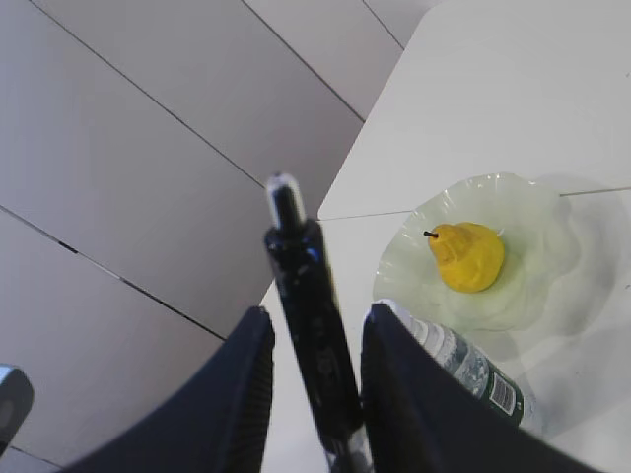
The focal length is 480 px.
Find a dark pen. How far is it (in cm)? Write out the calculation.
Position in the image: (294, 241)
Edges: (289, 330), (340, 318)
Apparent size = √((340 − 289)² + (330 − 318)²) = 52 px
Physical size ≈ 1.1 cm
Depth = focal length × physical size ÷ apparent size = 480 × 1.1 ÷ 52 = 10.2 cm
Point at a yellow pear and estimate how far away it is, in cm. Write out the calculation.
Position in the image: (467, 250)
Edges: (457, 224), (483, 289)
Apparent size = √((483 − 457)² + (289 − 224)²) = 70 px
Physical size ≈ 7.2 cm
Depth = focal length × physical size ÷ apparent size = 480 × 7.2 ÷ 70 = 49.4 cm
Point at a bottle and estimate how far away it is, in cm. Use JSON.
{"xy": [463, 360], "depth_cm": 34.7}
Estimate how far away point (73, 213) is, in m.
1.129
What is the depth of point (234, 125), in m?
1.380
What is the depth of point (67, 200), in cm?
112.5
